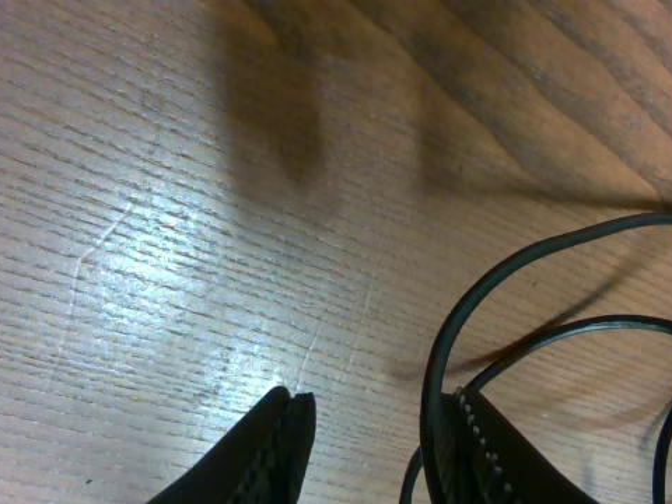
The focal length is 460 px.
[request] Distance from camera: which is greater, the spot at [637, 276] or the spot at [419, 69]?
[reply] That's the spot at [637, 276].
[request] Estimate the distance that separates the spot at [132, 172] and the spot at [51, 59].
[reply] I get 3.0 cm.
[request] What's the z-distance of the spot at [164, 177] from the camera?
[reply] Approximately 12.4 cm.
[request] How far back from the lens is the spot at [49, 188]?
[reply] 12.2 cm, roughly.
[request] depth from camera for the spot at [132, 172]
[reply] Approximately 12.3 cm.
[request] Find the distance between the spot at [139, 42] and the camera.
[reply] Its depth is about 11.1 cm.
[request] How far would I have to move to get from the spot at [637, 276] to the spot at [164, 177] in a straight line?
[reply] Roughly 16.2 cm in a straight line.
